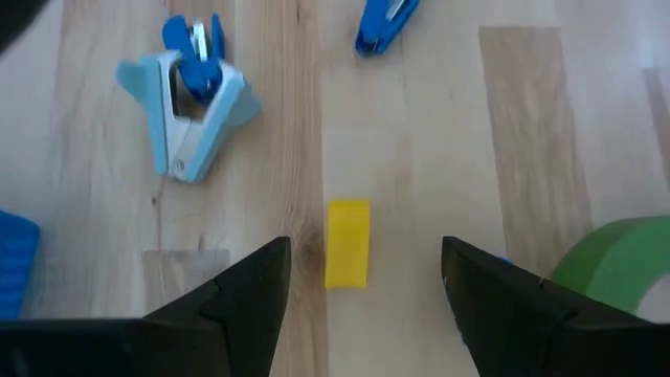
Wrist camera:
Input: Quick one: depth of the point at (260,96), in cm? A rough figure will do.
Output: 17
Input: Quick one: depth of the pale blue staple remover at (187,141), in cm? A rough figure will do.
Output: 15
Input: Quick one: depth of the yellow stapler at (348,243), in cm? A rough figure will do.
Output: 14
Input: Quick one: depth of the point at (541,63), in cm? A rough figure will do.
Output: 18
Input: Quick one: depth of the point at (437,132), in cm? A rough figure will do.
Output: 17
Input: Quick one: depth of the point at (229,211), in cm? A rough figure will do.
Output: 16
